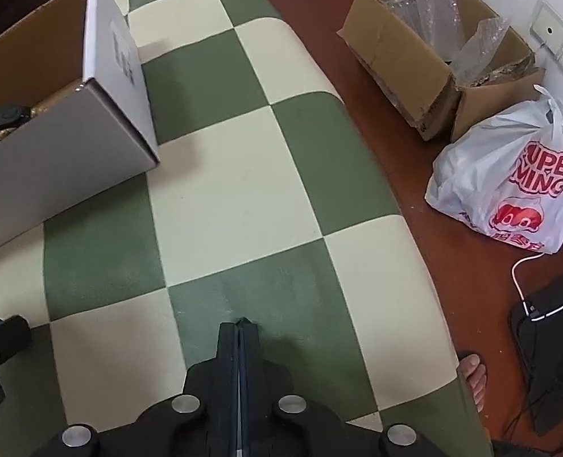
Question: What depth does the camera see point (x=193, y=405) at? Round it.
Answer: Around 7 cm.

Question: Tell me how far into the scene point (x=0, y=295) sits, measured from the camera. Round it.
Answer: Roughly 17 cm.

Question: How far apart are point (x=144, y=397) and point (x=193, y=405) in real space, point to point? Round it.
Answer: It's about 9 cm.

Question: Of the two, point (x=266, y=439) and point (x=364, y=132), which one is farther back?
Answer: Looks like point (x=364, y=132).

